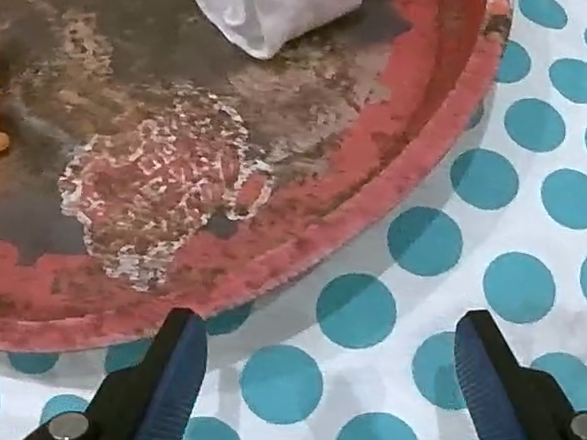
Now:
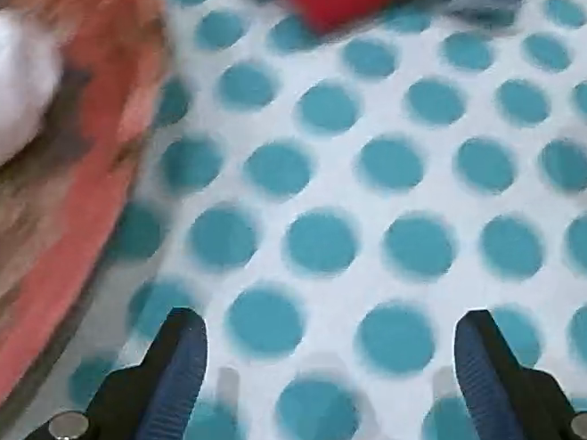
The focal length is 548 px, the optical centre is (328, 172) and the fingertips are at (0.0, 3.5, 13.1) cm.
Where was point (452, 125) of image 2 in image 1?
out of view
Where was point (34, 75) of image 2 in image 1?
out of view
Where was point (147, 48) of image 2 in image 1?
out of view
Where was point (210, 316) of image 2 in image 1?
[526, 187]
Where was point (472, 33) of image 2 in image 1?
out of view
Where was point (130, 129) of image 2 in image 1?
[496, 9]
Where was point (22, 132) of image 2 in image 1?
[349, 0]
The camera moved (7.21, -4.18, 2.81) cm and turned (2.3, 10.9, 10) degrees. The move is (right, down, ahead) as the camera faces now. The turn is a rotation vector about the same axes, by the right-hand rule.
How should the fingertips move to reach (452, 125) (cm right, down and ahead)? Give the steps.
In image 1: out of view, so can't triangulate
Estimated depth: about 21.1 cm
Right of the camera: about 4.9 cm
Down from the camera: about -1.9 cm
Offset = (right, down, depth) - fingertips = (4.9, -1.9, 21.1) - (0.0, 3.5, 13.1) = (4.9, -5.4, 8.0) cm
Between the fingers? no
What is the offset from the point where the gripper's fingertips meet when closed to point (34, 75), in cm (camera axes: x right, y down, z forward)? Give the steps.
In image 1: out of view, so can't triangulate
Estimated depth: about 19.6 cm
Right of the camera: about -11.9 cm
Down from the camera: about -3.9 cm
Offset = (right, down, depth) - fingertips = (-11.9, -3.9, 19.6) - (0.0, 3.5, 13.1) = (-11.9, -7.4, 6.5) cm
Between the fingers? no
